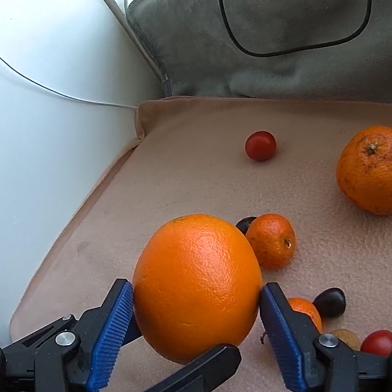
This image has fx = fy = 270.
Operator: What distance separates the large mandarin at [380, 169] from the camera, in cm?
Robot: ~15.4 cm
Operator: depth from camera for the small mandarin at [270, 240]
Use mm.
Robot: ~181 mm
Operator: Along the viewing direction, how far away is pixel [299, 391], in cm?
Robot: ~5.8 cm
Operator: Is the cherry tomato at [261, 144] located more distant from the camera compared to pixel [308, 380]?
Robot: yes
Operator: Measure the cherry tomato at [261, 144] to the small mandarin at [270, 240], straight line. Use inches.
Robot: ~4.8 in
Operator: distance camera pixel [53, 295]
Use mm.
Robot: ~297 mm
